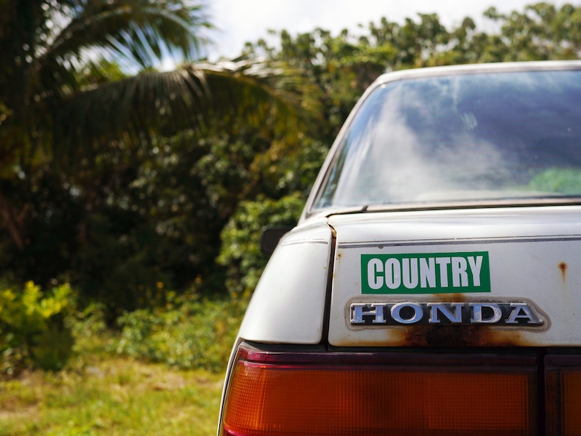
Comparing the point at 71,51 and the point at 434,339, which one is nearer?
the point at 434,339

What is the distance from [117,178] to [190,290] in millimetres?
4541

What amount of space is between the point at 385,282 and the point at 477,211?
35 cm

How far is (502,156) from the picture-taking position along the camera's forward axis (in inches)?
63.3

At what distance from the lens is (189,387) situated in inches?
203

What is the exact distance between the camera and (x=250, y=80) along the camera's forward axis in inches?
305

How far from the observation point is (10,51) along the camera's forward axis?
22.8 feet

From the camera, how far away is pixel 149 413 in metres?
4.30

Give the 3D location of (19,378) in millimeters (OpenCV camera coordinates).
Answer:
(-2367, 1405, 5604)

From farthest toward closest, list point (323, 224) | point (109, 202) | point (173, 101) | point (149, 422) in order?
point (109, 202)
point (173, 101)
point (149, 422)
point (323, 224)

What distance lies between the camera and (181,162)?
41.7 feet

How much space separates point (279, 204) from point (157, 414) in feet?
18.6

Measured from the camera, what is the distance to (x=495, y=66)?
6.85 ft

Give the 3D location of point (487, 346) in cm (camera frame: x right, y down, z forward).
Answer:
(31, 20, 99)

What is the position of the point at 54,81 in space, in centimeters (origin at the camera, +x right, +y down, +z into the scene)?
(-284, -164, 776)

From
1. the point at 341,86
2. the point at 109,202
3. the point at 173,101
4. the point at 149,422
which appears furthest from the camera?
the point at 109,202

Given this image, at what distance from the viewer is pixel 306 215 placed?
180cm

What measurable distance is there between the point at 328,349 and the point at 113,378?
15.8 feet

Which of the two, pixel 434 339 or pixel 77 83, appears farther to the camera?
pixel 77 83

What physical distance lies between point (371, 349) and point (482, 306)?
190 mm

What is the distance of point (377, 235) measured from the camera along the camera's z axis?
1.08 metres

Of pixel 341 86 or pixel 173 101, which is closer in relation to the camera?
pixel 173 101

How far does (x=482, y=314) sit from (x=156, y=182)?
484 inches
